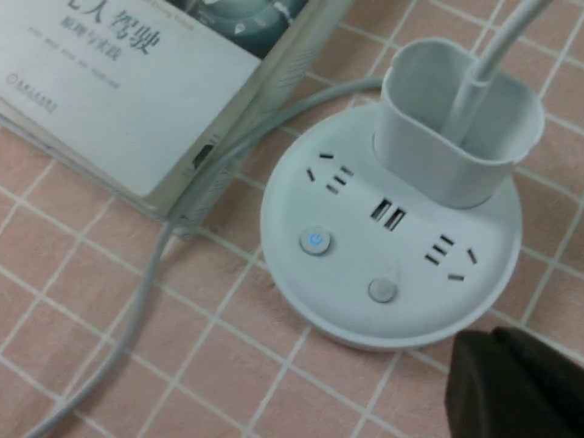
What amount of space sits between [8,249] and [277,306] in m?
0.164

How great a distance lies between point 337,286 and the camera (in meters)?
0.277

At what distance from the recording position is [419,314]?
271mm

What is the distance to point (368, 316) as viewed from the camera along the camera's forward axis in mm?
272

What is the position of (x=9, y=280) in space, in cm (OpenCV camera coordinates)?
(-16.4, 3.6, 31.7)

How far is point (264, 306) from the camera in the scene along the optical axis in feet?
1.000

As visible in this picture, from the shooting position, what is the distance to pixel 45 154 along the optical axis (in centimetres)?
34.0

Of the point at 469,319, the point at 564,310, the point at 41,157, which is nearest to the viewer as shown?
the point at 469,319

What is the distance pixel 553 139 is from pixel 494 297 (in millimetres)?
111

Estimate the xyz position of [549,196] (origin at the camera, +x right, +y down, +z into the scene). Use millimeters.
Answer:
(145, -13, 316)

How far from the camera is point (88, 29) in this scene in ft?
1.057

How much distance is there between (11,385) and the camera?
0.299 metres

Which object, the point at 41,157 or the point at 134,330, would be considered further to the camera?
the point at 41,157

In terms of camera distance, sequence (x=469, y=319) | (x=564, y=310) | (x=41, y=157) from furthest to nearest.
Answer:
(x=41, y=157)
(x=564, y=310)
(x=469, y=319)

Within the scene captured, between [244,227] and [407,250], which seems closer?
[407,250]

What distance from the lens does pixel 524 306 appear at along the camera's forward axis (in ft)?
0.983

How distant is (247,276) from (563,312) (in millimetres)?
170

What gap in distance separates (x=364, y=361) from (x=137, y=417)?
0.124 meters

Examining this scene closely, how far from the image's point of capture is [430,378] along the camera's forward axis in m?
0.290

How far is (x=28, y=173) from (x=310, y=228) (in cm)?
18.3

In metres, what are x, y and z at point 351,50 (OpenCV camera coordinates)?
(0.037, -0.106, 0.351)

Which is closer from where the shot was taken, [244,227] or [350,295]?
[350,295]

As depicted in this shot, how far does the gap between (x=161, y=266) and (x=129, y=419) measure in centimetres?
8.4
